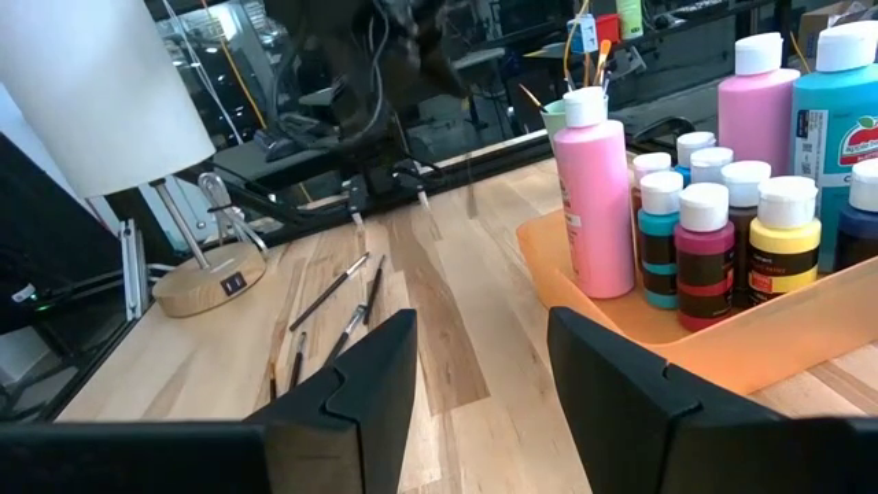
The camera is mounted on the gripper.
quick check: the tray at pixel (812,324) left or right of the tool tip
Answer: Right
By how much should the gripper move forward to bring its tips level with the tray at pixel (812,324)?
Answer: 11.2 centimetres
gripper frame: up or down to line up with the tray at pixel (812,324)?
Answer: Down
